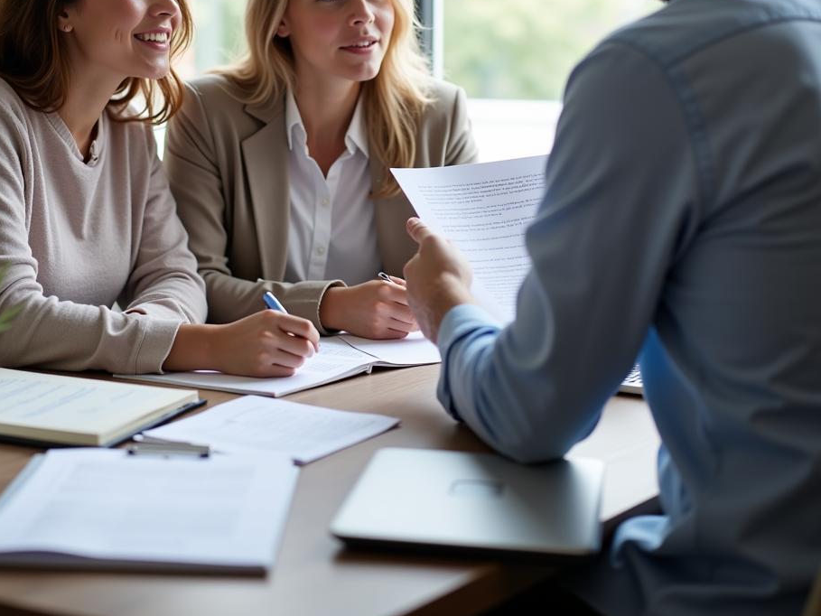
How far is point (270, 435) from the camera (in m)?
1.37
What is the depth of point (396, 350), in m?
1.81
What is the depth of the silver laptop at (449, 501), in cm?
110.6
